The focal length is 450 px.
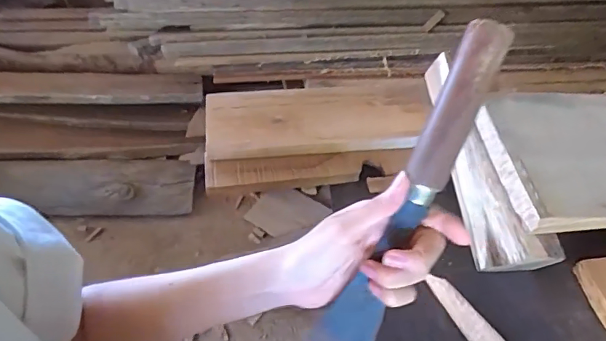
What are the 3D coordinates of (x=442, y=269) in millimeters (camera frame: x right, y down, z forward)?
(132, 94, 432)

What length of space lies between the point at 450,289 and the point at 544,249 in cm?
8.5

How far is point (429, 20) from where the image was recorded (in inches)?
54.86

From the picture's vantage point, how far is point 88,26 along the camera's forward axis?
159.8 centimetres

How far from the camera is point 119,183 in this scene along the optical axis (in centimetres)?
136.9

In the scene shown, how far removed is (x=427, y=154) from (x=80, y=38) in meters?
1.67

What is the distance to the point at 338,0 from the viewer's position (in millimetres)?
1412

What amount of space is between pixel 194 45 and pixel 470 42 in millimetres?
1176

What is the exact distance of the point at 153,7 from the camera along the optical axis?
4.777ft

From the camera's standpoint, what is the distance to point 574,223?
0.40 meters

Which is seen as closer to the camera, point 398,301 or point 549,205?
point 398,301

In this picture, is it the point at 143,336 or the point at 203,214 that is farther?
the point at 203,214

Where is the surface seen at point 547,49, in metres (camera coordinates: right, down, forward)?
(0.765, -0.380, 1.416)

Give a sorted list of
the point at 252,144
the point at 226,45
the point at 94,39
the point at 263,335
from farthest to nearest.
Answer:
the point at 94,39, the point at 226,45, the point at 263,335, the point at 252,144

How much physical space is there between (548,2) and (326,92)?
1.17 metres

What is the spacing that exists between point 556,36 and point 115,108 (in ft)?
4.63

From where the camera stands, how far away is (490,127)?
0.44 meters

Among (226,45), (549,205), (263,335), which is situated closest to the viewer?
(549,205)

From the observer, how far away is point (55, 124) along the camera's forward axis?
1455 mm

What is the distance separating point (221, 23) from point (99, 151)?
580mm

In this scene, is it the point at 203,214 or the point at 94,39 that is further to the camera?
the point at 94,39

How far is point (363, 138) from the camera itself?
1.659 ft

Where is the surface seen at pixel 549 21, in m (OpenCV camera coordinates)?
(0.765, -0.462, 1.400)
